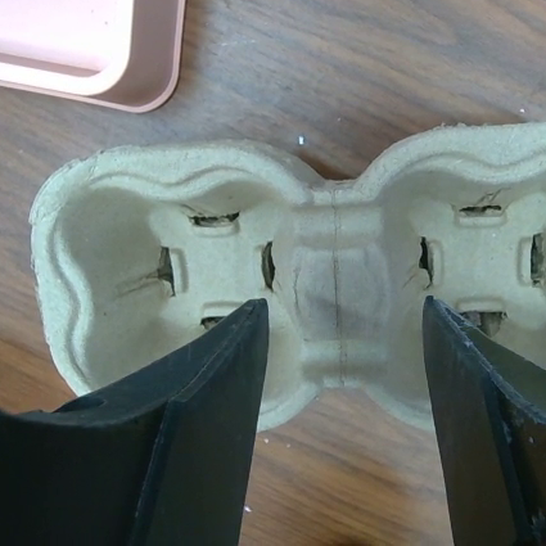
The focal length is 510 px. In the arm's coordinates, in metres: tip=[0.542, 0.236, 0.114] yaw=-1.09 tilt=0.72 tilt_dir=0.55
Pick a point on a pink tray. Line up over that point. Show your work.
Pink tray: pixel (71, 13)
Spot straight below the gripper: (347, 289)
Error right in the image ≈ -0.121 m
Error up in the image ≈ 0.106 m
Image right, in the arm's axes = (cos(yaw), sin(yaw)) = (cos(-1.09), sin(-1.09)) = (0.462, -0.887)
Image up, in the arm's axes = (-sin(yaw), cos(yaw)) = (0.887, 0.462)
Move = error right × image right + error up × image up = -0.121 × (0.462, -0.887) + 0.106 × (0.887, 0.462) = (0.038, 0.156) m
New position = tip + move = (0.542, 0.236) + (0.038, 0.156) = (0.580, 0.392) m
Length of the move = √(0.038² + 0.156²) = 0.161 m
Already lined up (within 0.02 m)? 0.161 ≥ 0.02, so no
